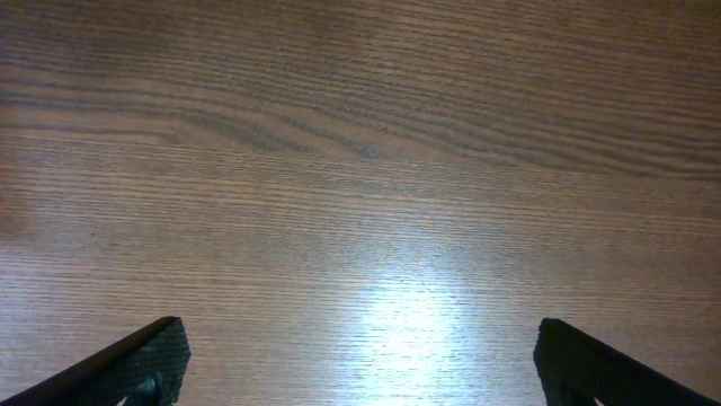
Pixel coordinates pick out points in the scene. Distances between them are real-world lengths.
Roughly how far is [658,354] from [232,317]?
0.28m

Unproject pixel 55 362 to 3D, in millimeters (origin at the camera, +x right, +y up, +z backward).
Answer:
(-163, -87, -196)

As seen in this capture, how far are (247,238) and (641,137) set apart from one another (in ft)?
0.74

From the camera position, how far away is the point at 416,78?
0.592 ft

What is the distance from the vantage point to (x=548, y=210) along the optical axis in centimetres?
20.9

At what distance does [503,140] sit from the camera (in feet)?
0.64

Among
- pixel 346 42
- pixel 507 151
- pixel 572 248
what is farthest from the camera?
pixel 572 248

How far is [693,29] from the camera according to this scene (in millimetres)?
191

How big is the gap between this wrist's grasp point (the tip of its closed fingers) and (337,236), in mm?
104

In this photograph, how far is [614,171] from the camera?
208mm

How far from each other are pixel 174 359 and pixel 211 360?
13.6 centimetres

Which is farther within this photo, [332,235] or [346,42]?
[332,235]

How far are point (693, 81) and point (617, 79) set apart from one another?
0.149ft

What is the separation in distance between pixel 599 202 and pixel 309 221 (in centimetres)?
16.8

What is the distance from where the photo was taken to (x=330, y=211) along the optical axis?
0.19 metres

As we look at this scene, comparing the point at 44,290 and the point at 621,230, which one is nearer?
the point at 44,290

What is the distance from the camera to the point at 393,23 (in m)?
0.17

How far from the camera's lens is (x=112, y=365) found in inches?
2.68

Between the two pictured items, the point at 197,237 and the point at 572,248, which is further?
the point at 572,248

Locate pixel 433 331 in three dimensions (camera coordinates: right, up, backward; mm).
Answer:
(46, -78, -220)

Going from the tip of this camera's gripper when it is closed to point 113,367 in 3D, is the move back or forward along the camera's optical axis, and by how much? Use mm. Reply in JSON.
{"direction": "back", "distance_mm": 27}

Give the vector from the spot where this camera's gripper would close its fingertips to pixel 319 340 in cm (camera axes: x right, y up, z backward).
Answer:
(-2.2, -4.6, -11.8)

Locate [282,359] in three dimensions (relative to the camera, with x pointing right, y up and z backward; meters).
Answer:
(-0.044, -0.092, -0.213)

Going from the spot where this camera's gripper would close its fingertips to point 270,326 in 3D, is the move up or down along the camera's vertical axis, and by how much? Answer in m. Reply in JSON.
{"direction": "down", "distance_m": 0.036}

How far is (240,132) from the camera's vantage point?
177 mm

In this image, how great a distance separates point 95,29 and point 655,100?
0.924ft

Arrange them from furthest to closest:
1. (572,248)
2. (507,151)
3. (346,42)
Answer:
(572,248) → (507,151) → (346,42)
